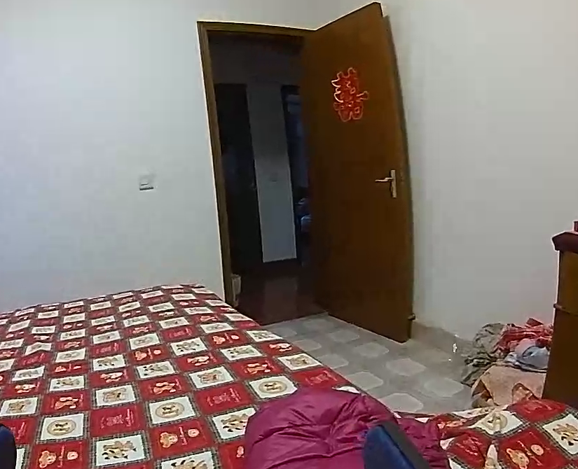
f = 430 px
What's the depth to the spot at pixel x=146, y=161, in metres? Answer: The depth is 2.49 m.
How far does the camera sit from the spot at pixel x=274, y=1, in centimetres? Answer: 289 cm or so.
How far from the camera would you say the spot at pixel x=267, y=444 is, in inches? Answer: Somewhere near 19 in.
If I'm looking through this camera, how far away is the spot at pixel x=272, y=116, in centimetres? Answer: Maybe 469 cm.
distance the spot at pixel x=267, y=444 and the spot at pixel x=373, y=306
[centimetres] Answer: The distance is about 241 cm.
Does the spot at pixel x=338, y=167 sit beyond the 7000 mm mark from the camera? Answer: no
